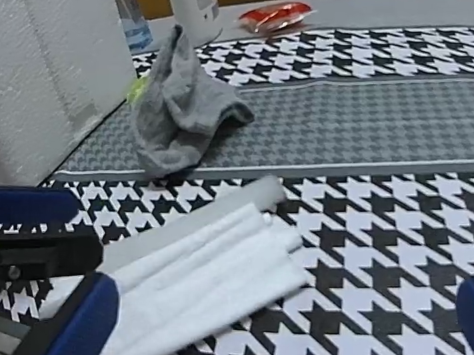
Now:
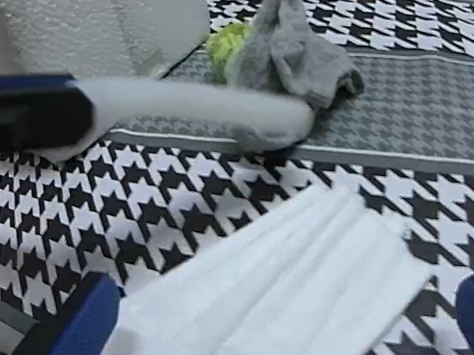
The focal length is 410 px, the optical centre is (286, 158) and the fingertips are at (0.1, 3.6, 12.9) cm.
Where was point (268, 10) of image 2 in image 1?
[161, 62]
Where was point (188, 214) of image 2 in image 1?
[107, 228]
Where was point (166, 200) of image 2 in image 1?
[92, 220]
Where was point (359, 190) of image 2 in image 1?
[237, 198]
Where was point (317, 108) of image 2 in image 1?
[204, 137]
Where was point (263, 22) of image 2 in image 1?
[157, 72]
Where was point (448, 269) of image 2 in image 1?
[302, 251]
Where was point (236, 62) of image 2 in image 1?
[136, 107]
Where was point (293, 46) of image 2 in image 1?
[180, 89]
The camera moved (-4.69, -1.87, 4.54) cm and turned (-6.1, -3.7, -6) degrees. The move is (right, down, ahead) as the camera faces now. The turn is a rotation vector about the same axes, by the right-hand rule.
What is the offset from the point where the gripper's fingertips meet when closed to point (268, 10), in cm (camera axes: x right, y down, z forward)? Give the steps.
Same point in image 1: (161, 62)
Lens distortion: too large to triangulate
Depth by eye ≈ 20.1 cm
Right of the camera ≈ -0.9 cm
Down from the camera ≈ -7.6 cm
From the fingertips = (right, down, depth) - fingertips = (-0.9, -7.6, 20.1) - (0.1, 3.6, 12.9) = (-1.0, -11.2, 7.2) cm
Would closing now pinch that exact spot? no
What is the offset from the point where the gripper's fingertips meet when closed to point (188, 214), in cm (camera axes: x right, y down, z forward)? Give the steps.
Same point in image 1: (107, 228)
Lens distortion: too large to triangulate
Depth by eye ≈ 18.2 cm
Right of the camera ≈ -4.5 cm
Down from the camera ≈ 2.6 cm
From the fingertips = (right, down, depth) - fingertips = (-4.5, 2.6, 18.2) - (0.1, 3.6, 12.9) = (-4.6, -1.0, 5.3) cm
Would closing now pinch that exact spot? no
